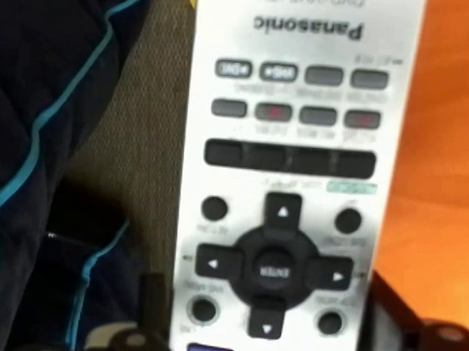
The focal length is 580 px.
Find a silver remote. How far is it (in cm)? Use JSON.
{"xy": [277, 177], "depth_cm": 13.0}
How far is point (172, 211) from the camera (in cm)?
42.1
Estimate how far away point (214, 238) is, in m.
0.137
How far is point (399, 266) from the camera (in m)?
0.200
